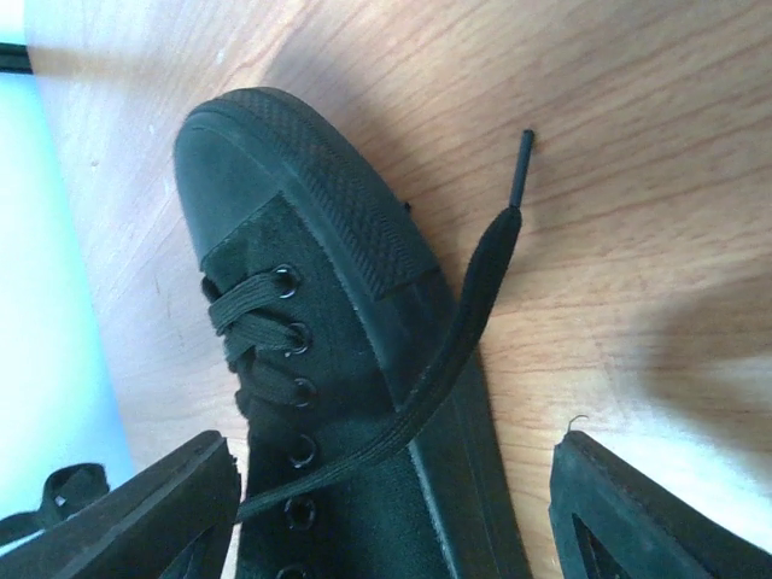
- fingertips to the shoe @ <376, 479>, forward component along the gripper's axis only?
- about 0.018 metres
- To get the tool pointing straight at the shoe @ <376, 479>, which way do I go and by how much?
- 0.004 metres left / 0.027 metres down
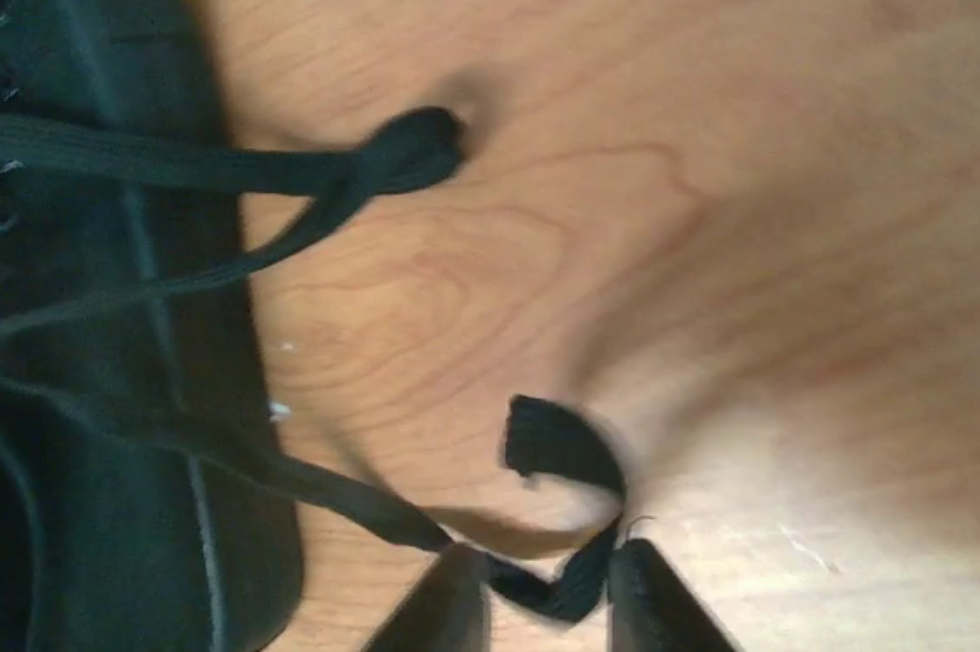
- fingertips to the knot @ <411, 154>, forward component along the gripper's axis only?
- about 0.065 metres
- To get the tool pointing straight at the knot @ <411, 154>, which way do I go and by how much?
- 0.028 metres left / 0.046 metres up
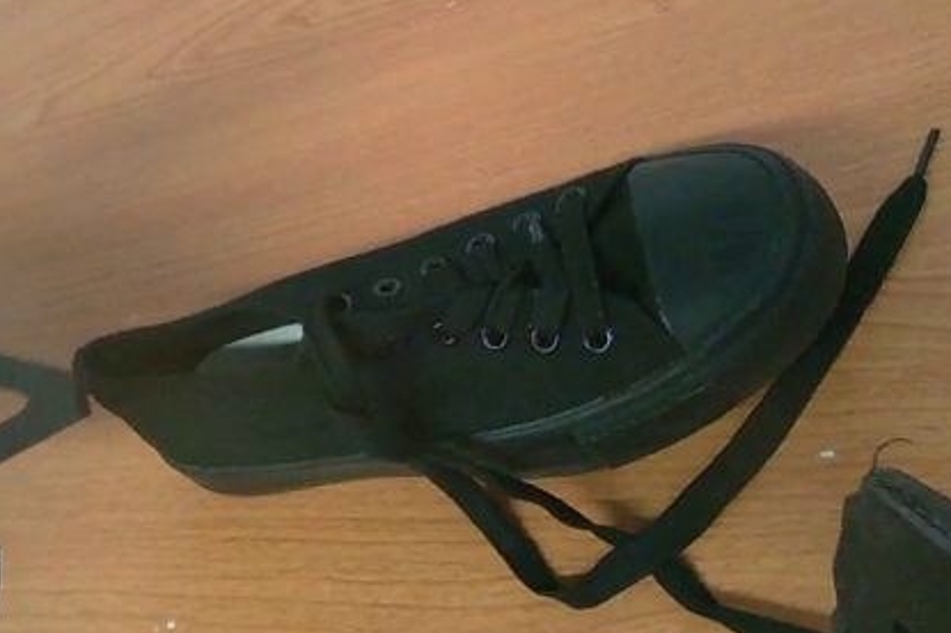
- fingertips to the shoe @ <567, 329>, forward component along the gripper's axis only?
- about 0.150 metres
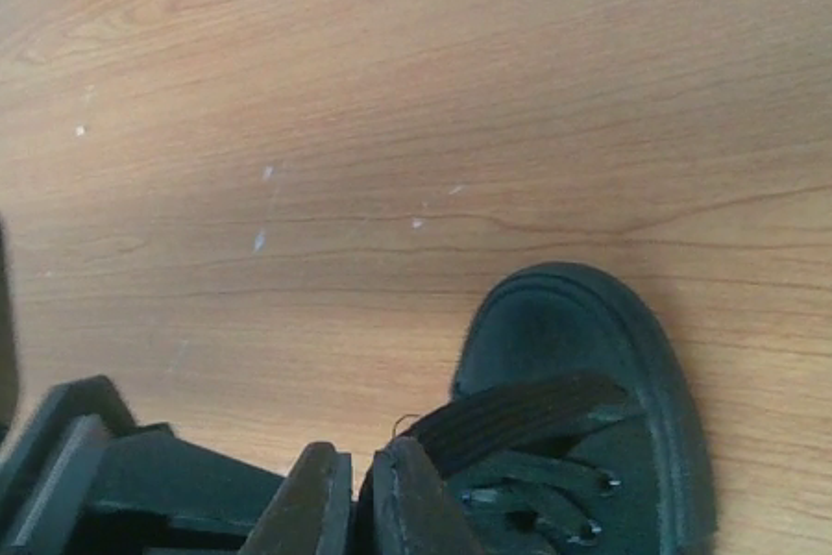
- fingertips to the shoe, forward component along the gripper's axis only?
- about 0.095 metres
